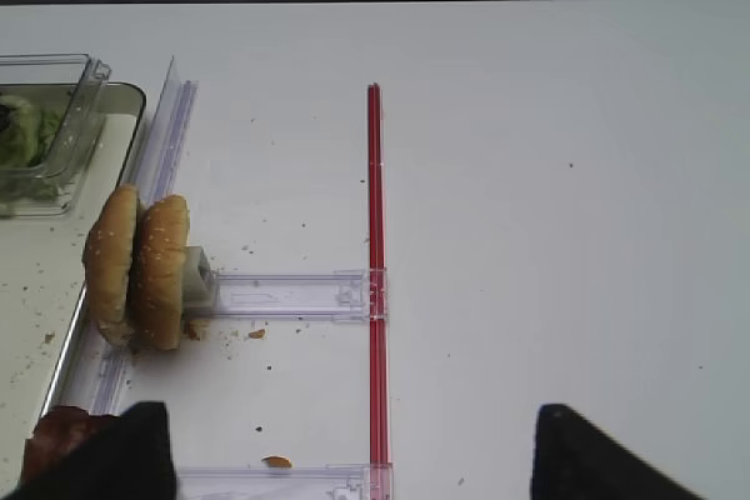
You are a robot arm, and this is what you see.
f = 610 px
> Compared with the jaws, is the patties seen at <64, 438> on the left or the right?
left
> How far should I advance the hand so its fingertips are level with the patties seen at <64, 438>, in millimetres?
approx. 144 mm
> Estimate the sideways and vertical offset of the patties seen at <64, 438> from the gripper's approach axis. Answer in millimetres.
left by 135 mm, then down by 101 mm
